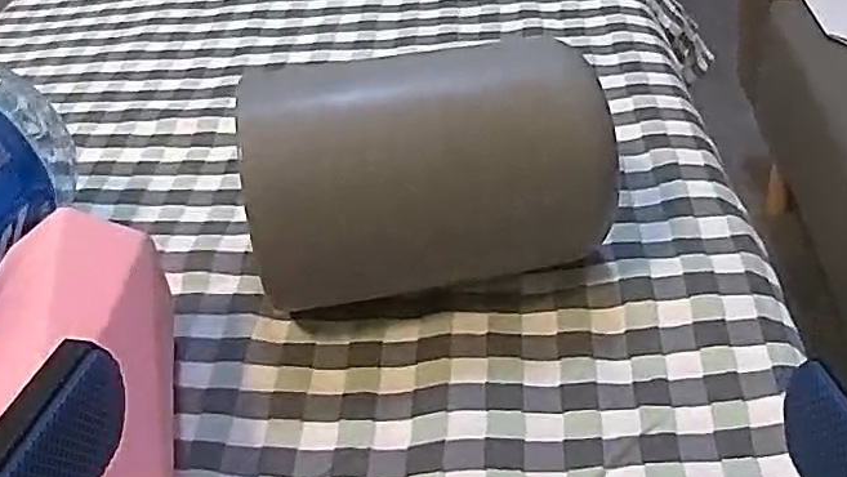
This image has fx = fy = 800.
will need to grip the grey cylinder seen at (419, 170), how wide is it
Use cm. 6.5 cm
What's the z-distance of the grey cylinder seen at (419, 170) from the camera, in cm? 20.3 cm
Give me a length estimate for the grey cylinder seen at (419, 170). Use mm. 97 mm
